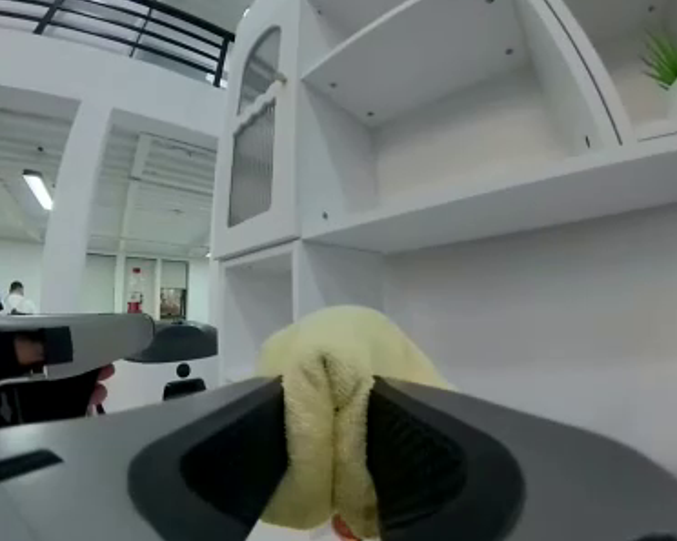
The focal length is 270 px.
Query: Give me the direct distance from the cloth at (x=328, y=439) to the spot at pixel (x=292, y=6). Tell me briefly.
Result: roughly 31.5 inches
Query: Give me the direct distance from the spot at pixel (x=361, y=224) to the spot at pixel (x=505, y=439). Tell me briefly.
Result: roughly 12.5 inches
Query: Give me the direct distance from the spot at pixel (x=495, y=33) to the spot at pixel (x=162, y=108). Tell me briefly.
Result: roughly 80.1 inches
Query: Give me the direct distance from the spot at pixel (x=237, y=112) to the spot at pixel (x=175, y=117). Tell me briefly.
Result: roughly 58.1 inches
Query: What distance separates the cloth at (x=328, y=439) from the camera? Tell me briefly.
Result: Roughly 3.6 inches.
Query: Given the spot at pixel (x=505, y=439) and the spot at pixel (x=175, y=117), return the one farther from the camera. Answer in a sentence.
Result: The more distant is the spot at pixel (x=175, y=117).
